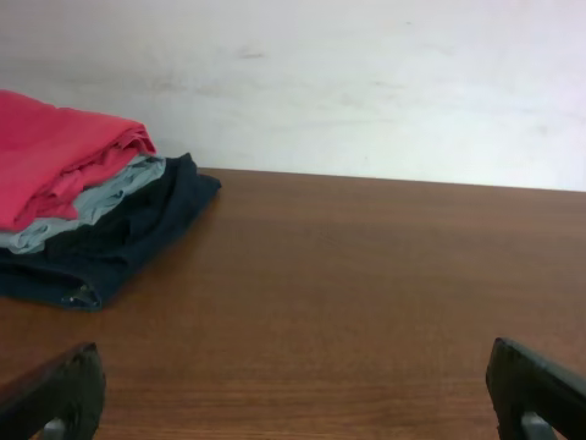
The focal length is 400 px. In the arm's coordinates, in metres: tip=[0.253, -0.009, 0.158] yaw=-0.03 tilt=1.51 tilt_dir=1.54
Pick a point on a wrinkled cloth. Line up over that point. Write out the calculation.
Wrinkled cloth: pixel (73, 276)
Where the gripper would land: below the image
Error right in the image ≈ -0.180 m
Error up in the image ≈ 0.200 m
Image right, in the arm's axes = (cos(yaw), sin(yaw)) = (cos(-0.03), sin(-0.03)) = (1.000, -0.030)
Image up, in the arm's axes = (-sin(yaw), cos(yaw)) = (0.030, 1.000)
Move = error right × image right + error up × image up = -0.180 × (1.000, -0.030) + 0.200 × (0.030, 1.000) = (-0.174, 0.205) m
New position = tip + move = (0.253, -0.009) + (-0.174, 0.205) = (0.079, 0.196) m
Length of the move = √((-0.174)² + 0.205²) = 0.269 m
Already lined up (within 0.02 m)? 0.269 ≥ 0.02, so no
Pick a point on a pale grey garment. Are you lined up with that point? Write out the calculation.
Pale grey garment: pixel (104, 196)
Where the gripper would land: below the image
Error right in the image ≈ -0.192 m
Error up in the image ≈ 0.297 m
Image right, in the arm's axes = (cos(yaw), sin(yaw)) = (cos(-0.03), sin(-0.03)) = (1.000, -0.030)
Image up, in the arm's axes = (-sin(yaw), cos(yaw)) = (0.030, 1.000)
Move = error right × image right + error up × image up = -0.192 × (1.000, -0.030) + 0.297 × (0.030, 1.000) = (-0.183, 0.303) m
New position = tip + move = (0.253, -0.009) + (-0.183, 0.303) = (0.070, 0.294) m
Length of the move = √((-0.183)² + 0.303²) = 0.354 m
Lined up (within 0.02 m)? 0.354 ≥ 0.02, so no
